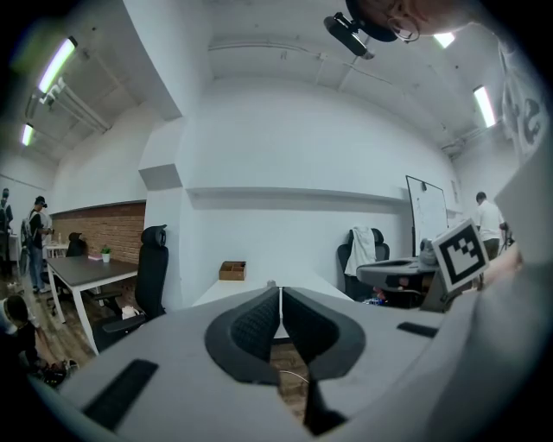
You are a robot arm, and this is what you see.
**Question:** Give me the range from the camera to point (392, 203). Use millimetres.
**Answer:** Along the camera's viewing axis, point (392, 203) is 1344 millimetres out.

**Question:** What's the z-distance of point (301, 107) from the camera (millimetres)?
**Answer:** The distance between the lens and point (301, 107) is 1173 millimetres.

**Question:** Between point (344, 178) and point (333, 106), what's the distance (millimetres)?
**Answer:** As the crow flies, point (344, 178) to point (333, 106) is 1024 millimetres.

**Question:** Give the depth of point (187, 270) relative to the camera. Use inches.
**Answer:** Point (187, 270) sits 37.3 inches from the camera.

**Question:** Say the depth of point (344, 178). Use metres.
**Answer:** Point (344, 178) has a depth from the camera of 1.104 metres.

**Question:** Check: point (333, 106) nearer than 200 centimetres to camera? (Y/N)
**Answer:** Y

